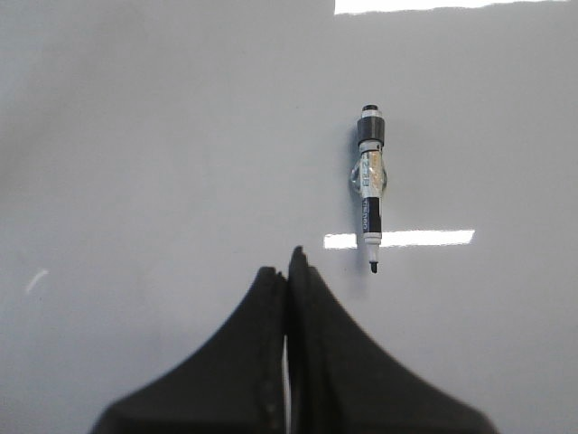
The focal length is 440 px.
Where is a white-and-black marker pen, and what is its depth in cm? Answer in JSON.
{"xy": [372, 124], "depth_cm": 36.3}
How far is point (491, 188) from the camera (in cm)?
38.1
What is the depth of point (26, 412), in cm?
34.5
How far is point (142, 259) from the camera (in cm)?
37.1
